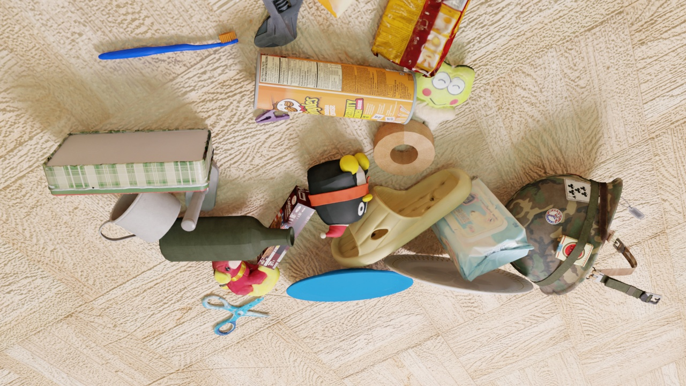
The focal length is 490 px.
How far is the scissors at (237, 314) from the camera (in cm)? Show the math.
Opposite edges: (201, 299), (263, 298)
Actual span parallel to the image plane ≈ 12.0 cm
Span in the image = √((263 − 201)² + (299 − 298)²) = 62 px
Distance = focal length × actual span ÷ span in the image = 490 × 12.0 ÷ 62 = 94.8 cm
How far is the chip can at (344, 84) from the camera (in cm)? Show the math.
Opposite edges: (255, 81), (415, 100)
Actual span parallel to the image plane ≈ 22.3 cm
Span in the image = √((415 − 255)² + (100 − 81)²) = 161 px
Distance = focal length × actual span ÷ span in the image = 490 × 22.3 ÷ 161 = 67.9 cm
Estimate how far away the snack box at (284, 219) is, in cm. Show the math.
Opposite edges: (307, 190), (259, 265)
Actual span parallel to the image plane ≈ 14.9 cm
Span in the image = √((307 − 259)² + (265 − 190)²) = 89 px
Distance = focal length × actual span ÷ span in the image = 490 × 14.9 ÷ 89 = 82.0 cm
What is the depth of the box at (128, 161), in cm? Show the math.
Opposite edges: (42, 166), (212, 160)
Actual span parallel to the image plane ≈ 23.5 cm
Span in the image = √((212 − 42)² + (166 − 160)²) = 170 px
Distance = focal length × actual span ÷ span in the image = 490 × 23.5 ÷ 170 = 67.7 cm
